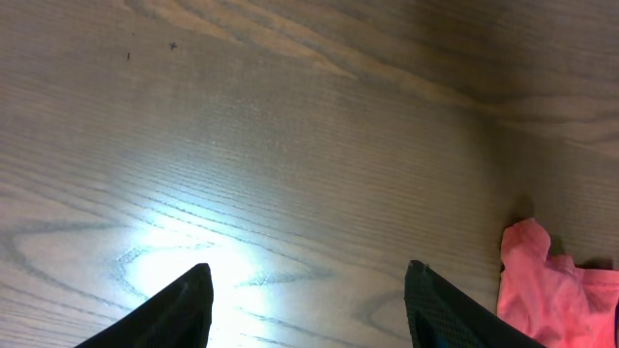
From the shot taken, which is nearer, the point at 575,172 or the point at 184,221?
the point at 184,221

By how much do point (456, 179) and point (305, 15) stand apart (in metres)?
0.21

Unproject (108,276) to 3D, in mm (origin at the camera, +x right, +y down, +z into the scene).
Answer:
(-179, 95, 282)

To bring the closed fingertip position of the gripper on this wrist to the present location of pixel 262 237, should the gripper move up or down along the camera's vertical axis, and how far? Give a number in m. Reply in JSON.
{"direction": "down", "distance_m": 0.025}

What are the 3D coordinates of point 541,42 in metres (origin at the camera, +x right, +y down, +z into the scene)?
(0.221, -0.123, 0.292)

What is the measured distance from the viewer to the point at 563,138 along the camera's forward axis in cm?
30.4

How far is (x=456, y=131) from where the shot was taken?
11.60 inches

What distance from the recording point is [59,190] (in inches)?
10.66

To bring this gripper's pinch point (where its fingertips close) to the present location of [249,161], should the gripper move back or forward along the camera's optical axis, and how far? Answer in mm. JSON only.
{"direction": "forward", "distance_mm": 187}

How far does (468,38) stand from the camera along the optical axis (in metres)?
0.29

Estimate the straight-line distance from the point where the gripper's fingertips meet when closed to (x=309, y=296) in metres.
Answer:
0.22

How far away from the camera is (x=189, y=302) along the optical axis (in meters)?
0.08

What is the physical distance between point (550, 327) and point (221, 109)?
1.213 ft

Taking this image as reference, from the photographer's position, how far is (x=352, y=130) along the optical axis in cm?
28.6

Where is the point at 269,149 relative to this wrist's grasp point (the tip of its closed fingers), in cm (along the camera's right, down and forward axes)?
(-3.3, -5.6, 18.7)

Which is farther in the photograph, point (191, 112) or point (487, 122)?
point (487, 122)

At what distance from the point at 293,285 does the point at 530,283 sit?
0.719 ft

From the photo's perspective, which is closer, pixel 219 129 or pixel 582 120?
pixel 219 129

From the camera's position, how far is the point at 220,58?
0.27m

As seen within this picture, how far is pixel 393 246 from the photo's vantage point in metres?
0.30

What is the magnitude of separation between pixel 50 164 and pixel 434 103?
34.5 cm

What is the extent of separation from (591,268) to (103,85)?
0.50 metres

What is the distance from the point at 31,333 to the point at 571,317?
49.8cm

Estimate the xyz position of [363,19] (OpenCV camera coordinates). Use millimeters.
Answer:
(50, -136, 277)

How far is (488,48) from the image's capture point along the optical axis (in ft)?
0.95
